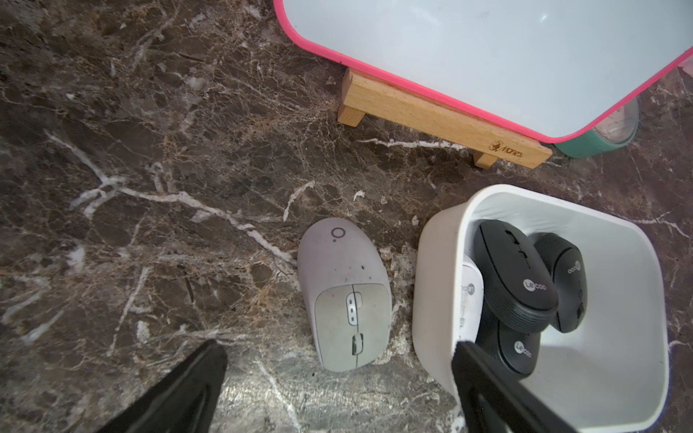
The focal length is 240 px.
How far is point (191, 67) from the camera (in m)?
0.187
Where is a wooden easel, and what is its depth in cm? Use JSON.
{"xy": [369, 95], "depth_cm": 16.6}
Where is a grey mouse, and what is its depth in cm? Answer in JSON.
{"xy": [343, 274], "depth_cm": 16.7}
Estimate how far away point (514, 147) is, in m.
0.202
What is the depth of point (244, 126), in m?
0.194
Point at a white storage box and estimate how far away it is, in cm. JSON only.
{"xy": [600, 376], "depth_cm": 25.0}
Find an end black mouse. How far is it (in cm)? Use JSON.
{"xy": [511, 346], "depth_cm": 20.9}
